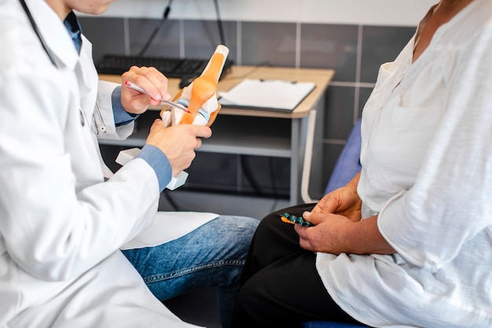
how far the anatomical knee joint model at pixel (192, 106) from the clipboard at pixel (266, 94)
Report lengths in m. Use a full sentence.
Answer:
In the real scene, the anatomical knee joint model at pixel (192, 106) and the clipboard at pixel (266, 94) are separated by 0.85 m, point to point.
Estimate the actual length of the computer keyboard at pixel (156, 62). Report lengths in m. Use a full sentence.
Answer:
A ruler laid along the computer keyboard at pixel (156, 62) would read about 0.41 m.
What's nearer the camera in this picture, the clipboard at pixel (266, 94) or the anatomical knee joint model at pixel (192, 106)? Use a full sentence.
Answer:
In this photo, of the clipboard at pixel (266, 94) and the anatomical knee joint model at pixel (192, 106), the one closer to the camera is the anatomical knee joint model.
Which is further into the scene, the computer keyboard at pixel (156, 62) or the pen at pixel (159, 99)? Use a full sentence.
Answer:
Between the computer keyboard at pixel (156, 62) and the pen at pixel (159, 99), the more distant from the lens is the computer keyboard.
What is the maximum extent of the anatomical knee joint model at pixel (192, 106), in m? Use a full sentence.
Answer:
The true length of the anatomical knee joint model at pixel (192, 106), not its pixel size, is 0.30 m.
